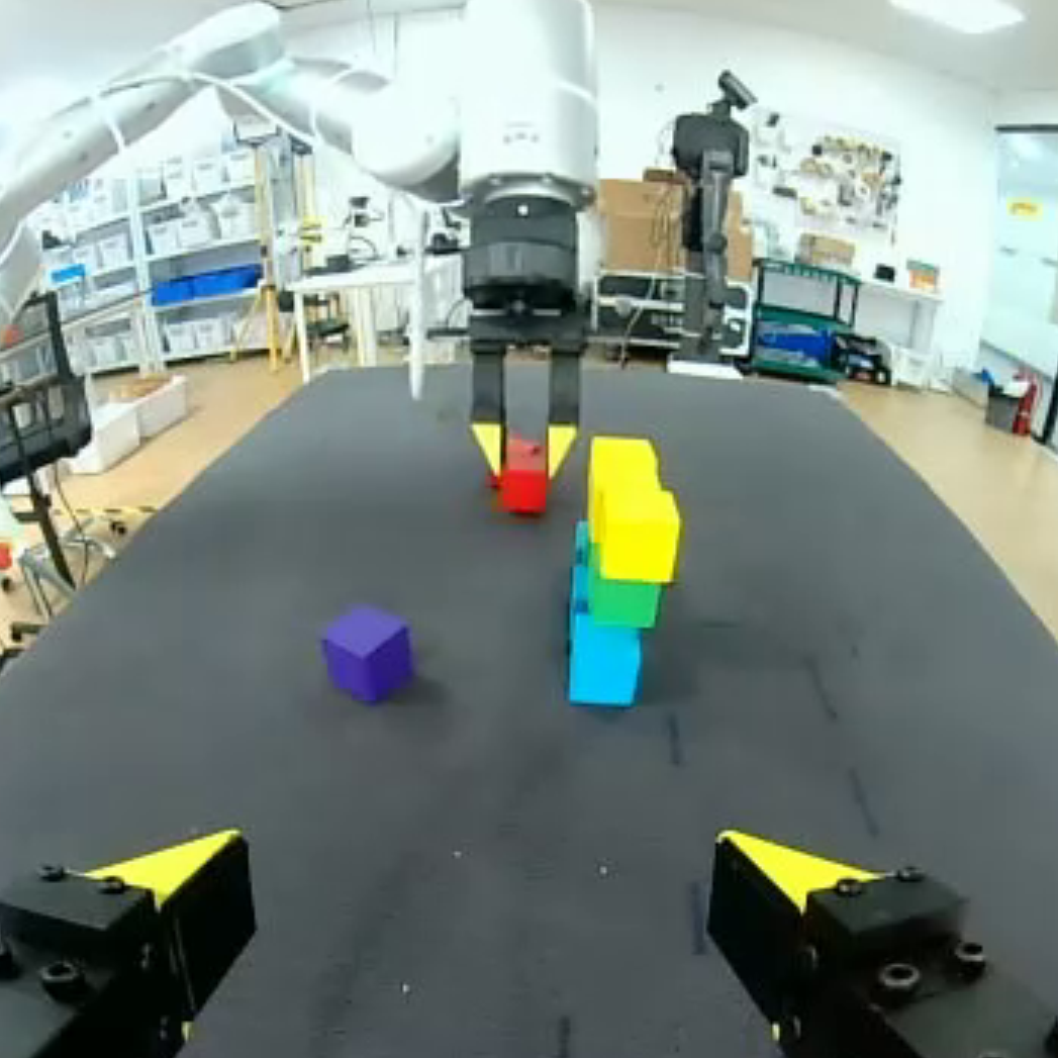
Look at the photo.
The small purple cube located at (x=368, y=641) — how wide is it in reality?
0.040 m.

